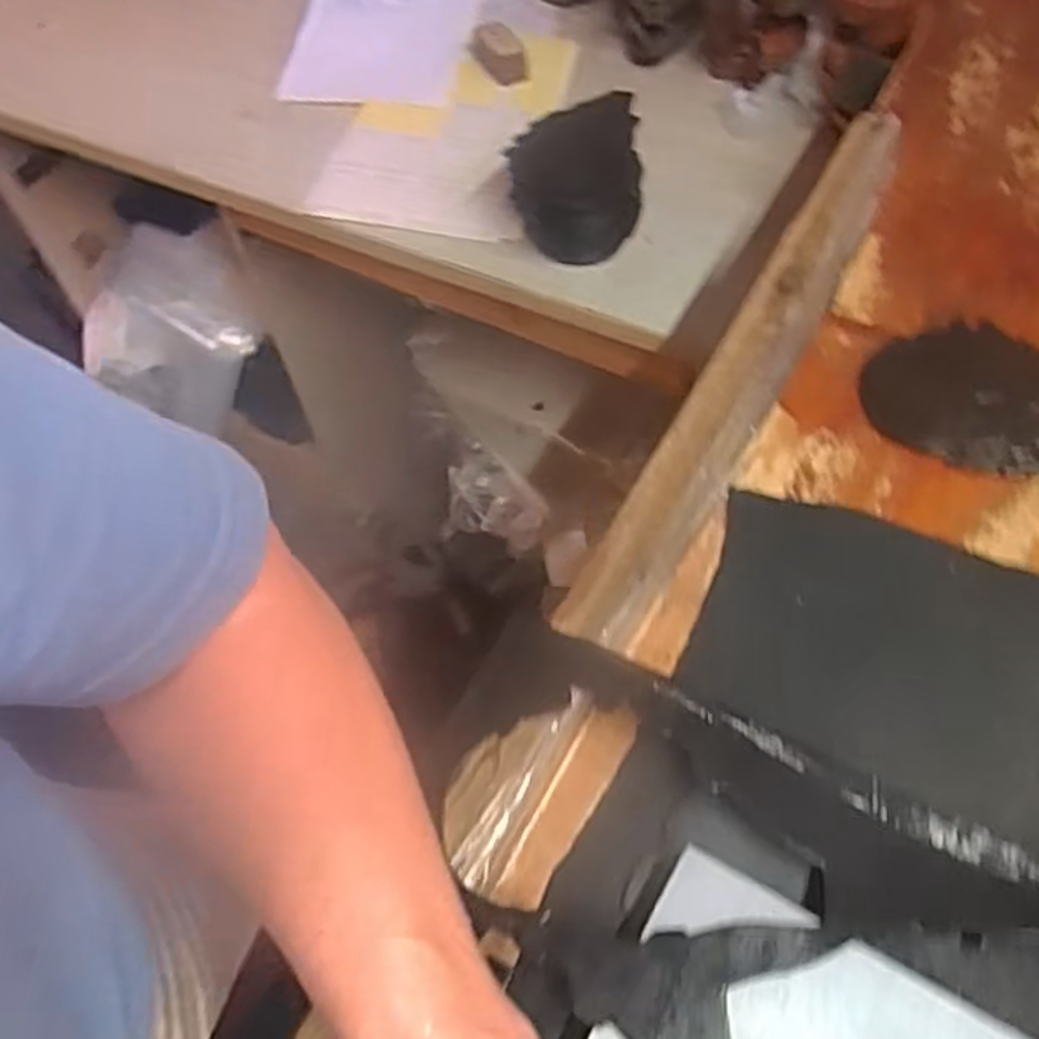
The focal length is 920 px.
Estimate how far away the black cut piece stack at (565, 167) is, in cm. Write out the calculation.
Opposite edges: (588, 98), (586, 266)
Actual size ≈ 15.7 cm
Size in pixels = √((588 − 586)² + (266 − 98)²) = 168 px
Distance from the camera = focal length × actual size ÷ size in pixels = 920 × 15.7 ÷ 168 = 86.0 cm
